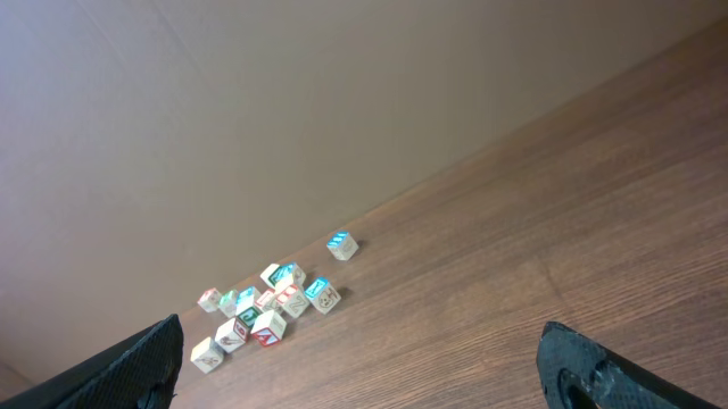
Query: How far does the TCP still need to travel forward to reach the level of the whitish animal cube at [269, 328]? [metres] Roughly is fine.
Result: 0.28 m forward.
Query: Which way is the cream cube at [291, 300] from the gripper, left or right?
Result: From what I can see, left.
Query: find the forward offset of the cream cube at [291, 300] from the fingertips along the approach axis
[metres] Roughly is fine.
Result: Roughly 0.32 m.
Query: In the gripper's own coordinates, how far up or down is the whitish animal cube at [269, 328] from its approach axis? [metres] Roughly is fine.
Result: It's 0.27 m down.
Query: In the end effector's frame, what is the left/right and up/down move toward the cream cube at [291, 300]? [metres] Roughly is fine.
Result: Shift 0.09 m left and 0.25 m down.
